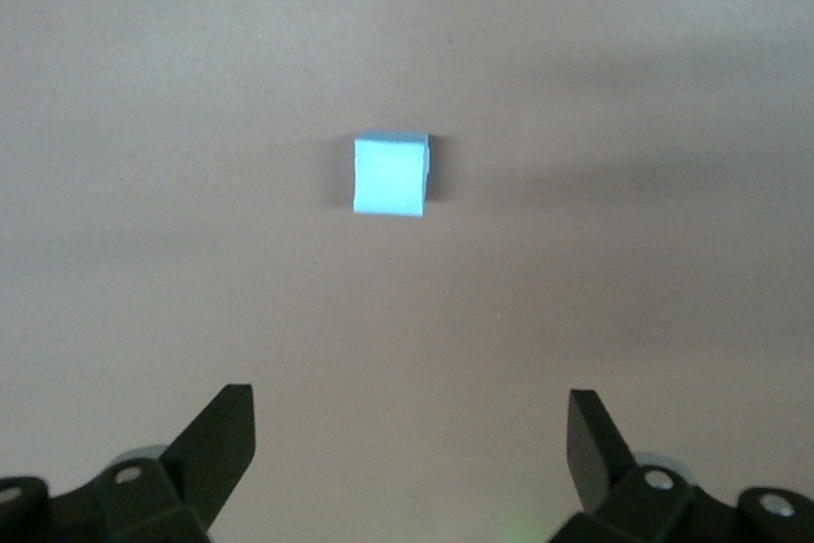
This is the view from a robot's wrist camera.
- pointing at the sky-blue block at x=390, y=157: required horizontal and vertical move
Tell me briefly.
- Correction is 35 mm left and 87 mm up.
- How much more forward travel do the fingers need to be level with the sky-blue block at x=390, y=157? Tell me briefly.
- 282 mm from the fingertips.
